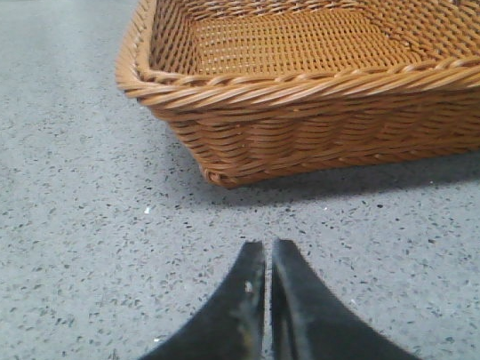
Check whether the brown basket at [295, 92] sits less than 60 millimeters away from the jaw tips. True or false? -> False.
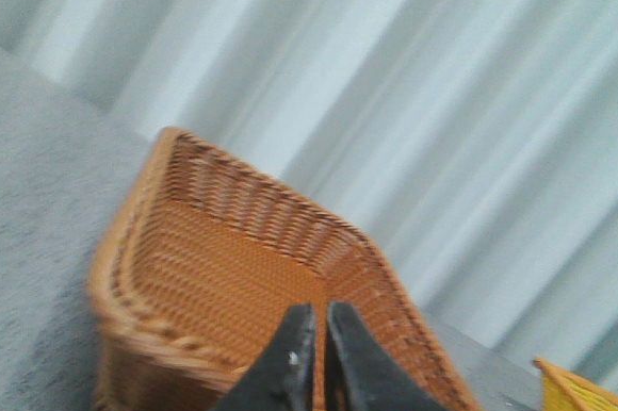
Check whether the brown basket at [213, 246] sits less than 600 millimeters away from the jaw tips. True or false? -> True.
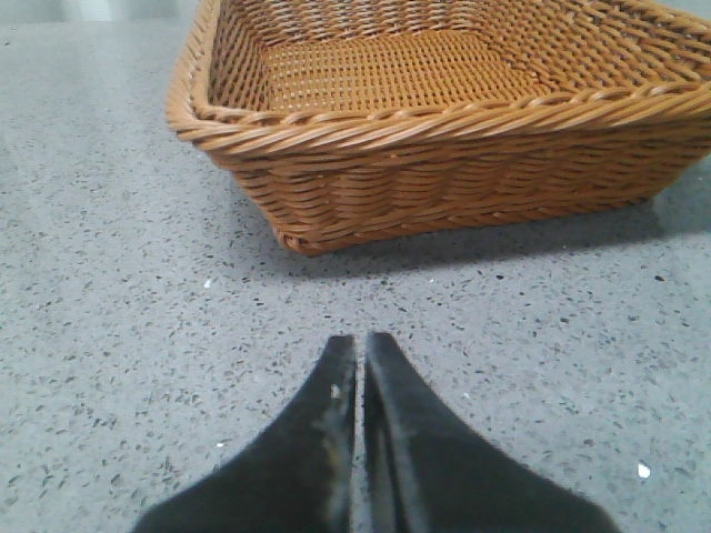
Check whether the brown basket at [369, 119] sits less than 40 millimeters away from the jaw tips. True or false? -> False.
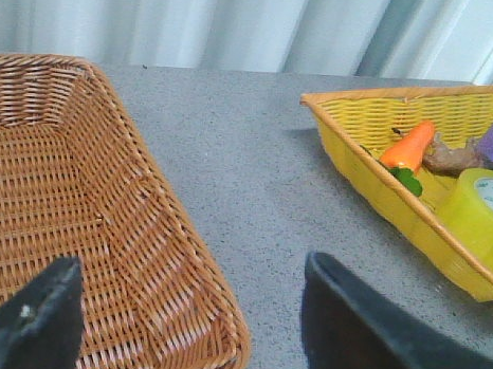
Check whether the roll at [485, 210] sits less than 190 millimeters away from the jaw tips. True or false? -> False.
